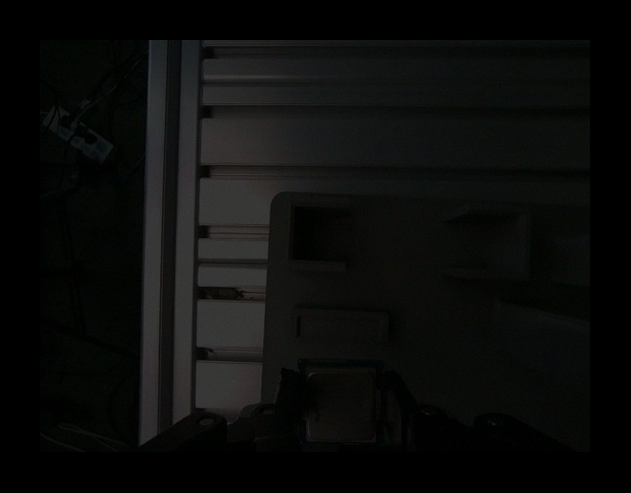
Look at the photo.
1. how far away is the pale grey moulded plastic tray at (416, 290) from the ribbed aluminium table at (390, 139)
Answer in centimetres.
9.8
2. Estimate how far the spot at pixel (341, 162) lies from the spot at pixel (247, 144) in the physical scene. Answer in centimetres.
6.2
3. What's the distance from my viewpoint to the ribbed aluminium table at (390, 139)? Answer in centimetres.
22.7
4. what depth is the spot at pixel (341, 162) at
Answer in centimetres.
22.9
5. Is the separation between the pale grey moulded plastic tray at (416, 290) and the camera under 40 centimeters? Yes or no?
yes
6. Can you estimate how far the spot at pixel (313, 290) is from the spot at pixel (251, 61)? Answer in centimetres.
15.6
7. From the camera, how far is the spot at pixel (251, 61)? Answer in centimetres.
23.3
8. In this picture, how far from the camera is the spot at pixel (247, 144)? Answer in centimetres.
23.2
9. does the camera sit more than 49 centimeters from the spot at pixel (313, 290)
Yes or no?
no
